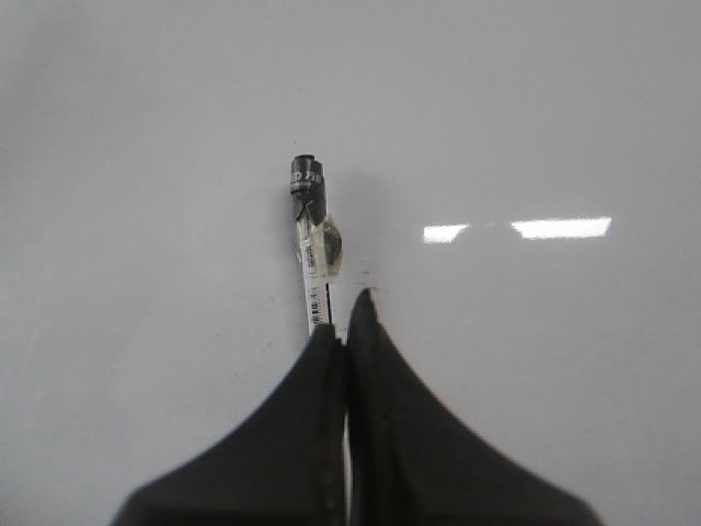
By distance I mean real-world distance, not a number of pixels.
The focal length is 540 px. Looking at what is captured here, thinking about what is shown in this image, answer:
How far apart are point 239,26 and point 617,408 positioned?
1.101 feet

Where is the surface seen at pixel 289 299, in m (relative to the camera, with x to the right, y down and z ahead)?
(-0.040, 0.038, 0.351)

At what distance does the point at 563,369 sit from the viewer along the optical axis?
328mm

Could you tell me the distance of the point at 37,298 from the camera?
1.191ft

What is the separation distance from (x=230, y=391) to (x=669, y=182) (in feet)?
0.986

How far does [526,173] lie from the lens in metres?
0.338

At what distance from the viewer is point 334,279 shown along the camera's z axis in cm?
35.0

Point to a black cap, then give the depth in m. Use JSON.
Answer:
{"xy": [308, 186], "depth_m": 0.323}

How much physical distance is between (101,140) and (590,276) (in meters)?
0.327

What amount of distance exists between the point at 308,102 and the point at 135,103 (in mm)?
117

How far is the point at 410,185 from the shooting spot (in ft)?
1.137

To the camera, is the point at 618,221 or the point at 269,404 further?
the point at 618,221

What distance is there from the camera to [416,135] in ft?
1.138

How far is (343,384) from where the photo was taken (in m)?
0.092

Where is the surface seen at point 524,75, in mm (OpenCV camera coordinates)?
(108, -103, 339)

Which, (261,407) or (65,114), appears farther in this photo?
(65,114)

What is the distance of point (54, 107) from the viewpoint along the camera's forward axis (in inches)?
14.43
